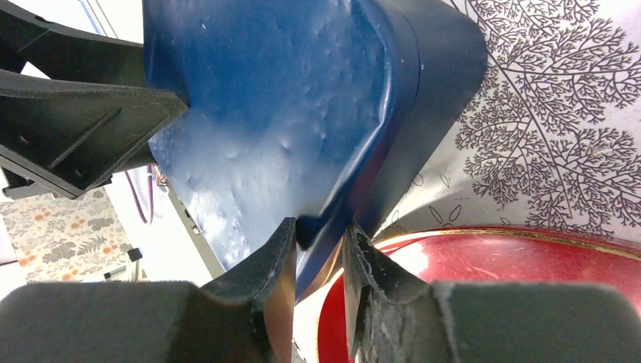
Centering the tool tip on the red plate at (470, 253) calls for a sideways translation of 7.2 cm right.
